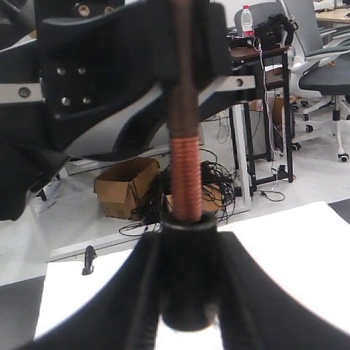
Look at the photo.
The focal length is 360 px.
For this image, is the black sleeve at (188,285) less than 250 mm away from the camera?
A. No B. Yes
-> B
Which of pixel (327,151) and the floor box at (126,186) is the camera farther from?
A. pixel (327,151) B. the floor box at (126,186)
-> A
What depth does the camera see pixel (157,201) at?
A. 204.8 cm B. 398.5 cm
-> A
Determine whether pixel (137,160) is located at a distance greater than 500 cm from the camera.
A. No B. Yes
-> A
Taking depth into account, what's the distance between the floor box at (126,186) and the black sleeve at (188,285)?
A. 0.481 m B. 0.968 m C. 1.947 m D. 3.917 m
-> C
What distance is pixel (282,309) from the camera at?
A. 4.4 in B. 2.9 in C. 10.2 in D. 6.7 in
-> B
